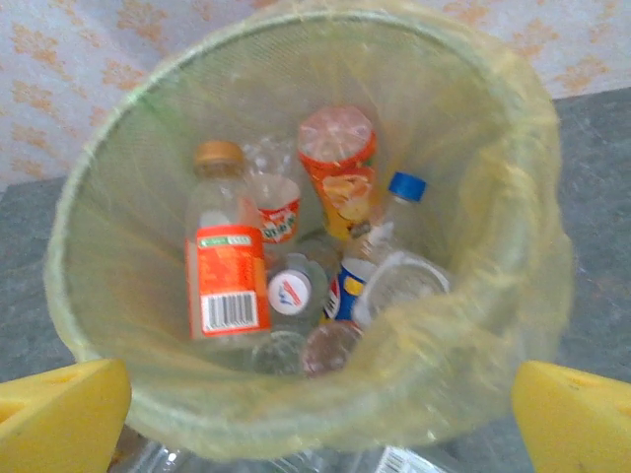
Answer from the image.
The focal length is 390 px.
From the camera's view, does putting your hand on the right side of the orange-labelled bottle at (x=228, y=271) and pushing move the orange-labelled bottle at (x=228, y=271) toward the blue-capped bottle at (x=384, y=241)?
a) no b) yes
a

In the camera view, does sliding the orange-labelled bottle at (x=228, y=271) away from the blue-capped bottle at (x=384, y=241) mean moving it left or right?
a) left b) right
a

